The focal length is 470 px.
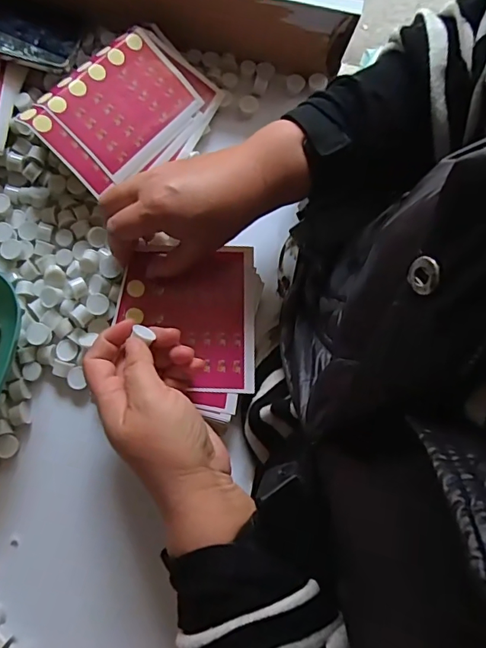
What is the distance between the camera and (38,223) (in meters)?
0.38

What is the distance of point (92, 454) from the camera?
35.9 centimetres

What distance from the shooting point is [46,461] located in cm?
35.1

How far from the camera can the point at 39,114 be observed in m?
0.34

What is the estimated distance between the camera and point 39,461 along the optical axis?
1.148 ft

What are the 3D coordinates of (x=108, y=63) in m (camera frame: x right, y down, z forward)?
(-0.110, -0.214, 0.363)

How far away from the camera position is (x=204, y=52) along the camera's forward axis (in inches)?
16.60

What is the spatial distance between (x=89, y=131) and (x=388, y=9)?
1.14 m

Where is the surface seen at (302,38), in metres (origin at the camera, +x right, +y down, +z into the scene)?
(0.050, -0.246, 0.400)

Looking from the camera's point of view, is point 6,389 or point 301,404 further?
point 6,389

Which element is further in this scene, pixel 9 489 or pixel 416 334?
pixel 9 489

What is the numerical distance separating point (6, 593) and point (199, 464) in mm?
197

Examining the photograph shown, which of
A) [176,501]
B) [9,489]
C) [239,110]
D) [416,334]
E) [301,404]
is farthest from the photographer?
[239,110]

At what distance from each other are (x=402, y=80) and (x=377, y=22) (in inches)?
41.48

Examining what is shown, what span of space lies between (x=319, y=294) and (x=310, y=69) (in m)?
0.22

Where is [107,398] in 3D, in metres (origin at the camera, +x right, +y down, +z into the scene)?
(-0.085, 0.046, 0.286)

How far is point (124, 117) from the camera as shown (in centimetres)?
36.7

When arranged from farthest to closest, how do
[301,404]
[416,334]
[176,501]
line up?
[301,404] > [176,501] > [416,334]

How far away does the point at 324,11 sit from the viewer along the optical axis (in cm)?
37.2

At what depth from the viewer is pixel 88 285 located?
364mm

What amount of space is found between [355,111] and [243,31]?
0.17 metres

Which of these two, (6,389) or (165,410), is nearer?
(165,410)

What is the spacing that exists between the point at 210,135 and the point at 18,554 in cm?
37.4
